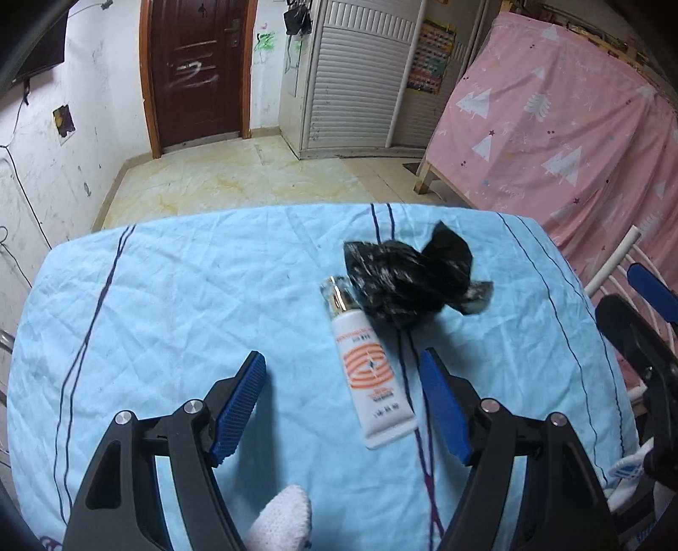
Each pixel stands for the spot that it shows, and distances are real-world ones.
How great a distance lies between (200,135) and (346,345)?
8.097 feet

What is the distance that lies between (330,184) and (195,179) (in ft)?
3.11

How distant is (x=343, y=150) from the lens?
183.1 centimetres

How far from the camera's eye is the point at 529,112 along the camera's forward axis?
828 mm

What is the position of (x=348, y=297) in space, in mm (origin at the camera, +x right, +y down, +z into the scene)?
(4, 4, 139)

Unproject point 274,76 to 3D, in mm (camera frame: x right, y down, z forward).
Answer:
(-550, -1777, 1582)

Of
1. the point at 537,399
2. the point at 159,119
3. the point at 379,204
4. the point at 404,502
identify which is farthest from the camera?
the point at 159,119

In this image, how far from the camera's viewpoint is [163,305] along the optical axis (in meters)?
0.13

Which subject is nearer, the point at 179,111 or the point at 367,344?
the point at 367,344

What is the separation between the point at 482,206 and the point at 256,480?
1.54 metres

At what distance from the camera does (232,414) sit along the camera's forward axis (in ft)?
0.25

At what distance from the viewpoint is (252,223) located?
0.599 feet

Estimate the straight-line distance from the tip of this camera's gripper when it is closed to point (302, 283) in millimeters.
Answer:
52

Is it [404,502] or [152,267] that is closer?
[404,502]

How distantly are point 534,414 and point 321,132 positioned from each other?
77.75 inches

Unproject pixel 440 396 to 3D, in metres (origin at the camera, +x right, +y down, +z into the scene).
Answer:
(0.039, 0.042, 0.090)

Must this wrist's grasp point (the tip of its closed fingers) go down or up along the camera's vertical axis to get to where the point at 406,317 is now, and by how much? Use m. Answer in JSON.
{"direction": "up", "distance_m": 0.021}

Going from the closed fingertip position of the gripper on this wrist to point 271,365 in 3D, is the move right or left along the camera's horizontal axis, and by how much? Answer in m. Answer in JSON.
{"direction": "left", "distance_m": 0.035}

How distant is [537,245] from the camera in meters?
0.24

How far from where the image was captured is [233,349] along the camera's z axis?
0.414 ft

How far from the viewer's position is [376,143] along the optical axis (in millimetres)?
1891

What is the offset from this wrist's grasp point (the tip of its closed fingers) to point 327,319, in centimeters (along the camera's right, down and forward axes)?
(-0.7, -1.8, 1.5)

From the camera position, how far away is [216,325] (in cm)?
13.2

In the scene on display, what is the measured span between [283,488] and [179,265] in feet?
0.48

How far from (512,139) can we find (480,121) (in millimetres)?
219

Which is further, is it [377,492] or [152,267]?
[152,267]

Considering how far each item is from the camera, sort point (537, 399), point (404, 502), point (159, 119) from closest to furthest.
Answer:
point (404, 502), point (537, 399), point (159, 119)
